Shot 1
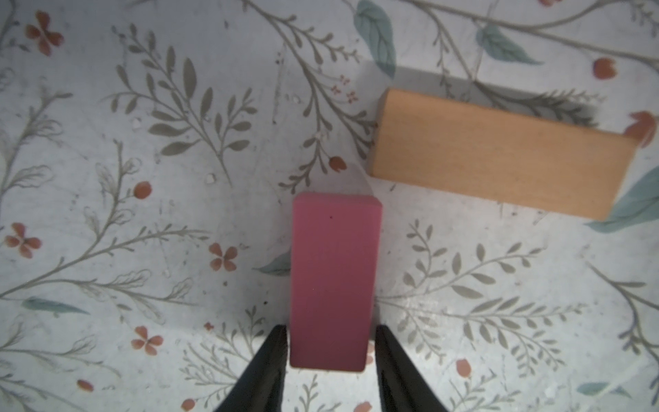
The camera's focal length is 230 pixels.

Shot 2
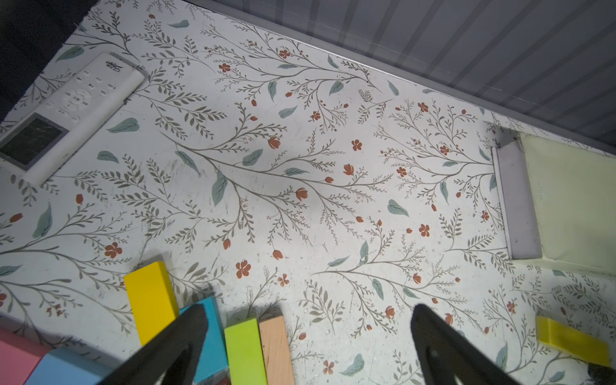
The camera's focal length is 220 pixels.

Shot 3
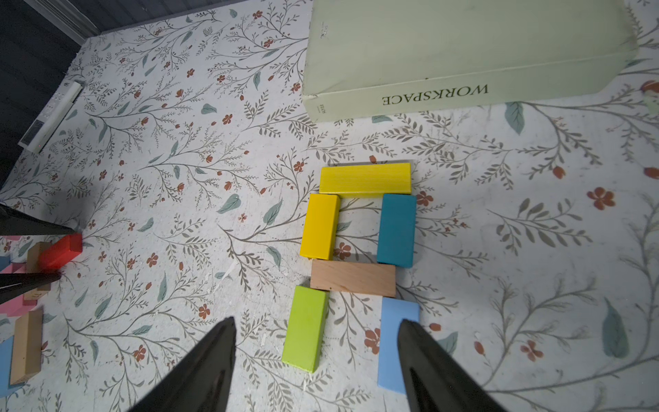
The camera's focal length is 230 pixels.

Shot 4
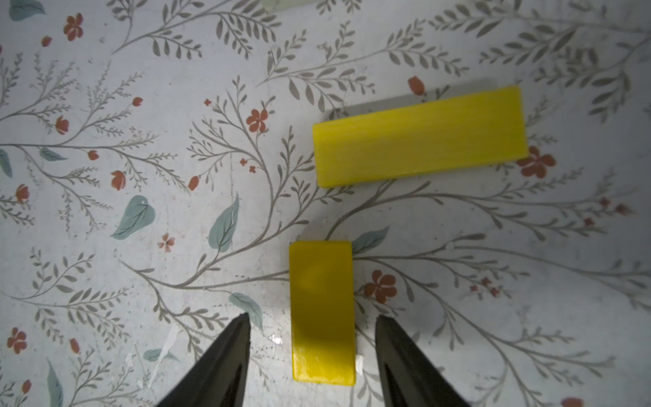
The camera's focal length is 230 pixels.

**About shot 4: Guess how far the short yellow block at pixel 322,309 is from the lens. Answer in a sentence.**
The depth of the short yellow block at pixel 322,309 is 105 mm.

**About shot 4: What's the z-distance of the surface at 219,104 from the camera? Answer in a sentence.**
Seen from the camera, the surface at 219,104 lies at a depth of 132 mm.

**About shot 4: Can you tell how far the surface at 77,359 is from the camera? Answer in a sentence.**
The depth of the surface at 77,359 is 146 mm.

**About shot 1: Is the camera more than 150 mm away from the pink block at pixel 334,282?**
No

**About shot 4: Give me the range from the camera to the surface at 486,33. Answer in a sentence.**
The distance from the camera to the surface at 486,33 comes out to 110 mm.

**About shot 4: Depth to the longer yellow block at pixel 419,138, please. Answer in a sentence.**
The image puts the longer yellow block at pixel 419,138 at a depth of 101 mm.

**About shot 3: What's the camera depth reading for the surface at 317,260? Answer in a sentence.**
Relative to the camera, the surface at 317,260 sits at a depth of 219 mm.

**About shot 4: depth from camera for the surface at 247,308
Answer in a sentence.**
Looking through the camera, the surface at 247,308 is about 128 mm away.

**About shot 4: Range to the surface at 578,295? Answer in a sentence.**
The z-distance from the camera to the surface at 578,295 is 103 mm.

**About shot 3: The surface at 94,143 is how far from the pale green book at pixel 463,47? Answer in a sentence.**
The straight-line distance between the pale green book at pixel 463,47 and the surface at 94,143 is 577 mm.

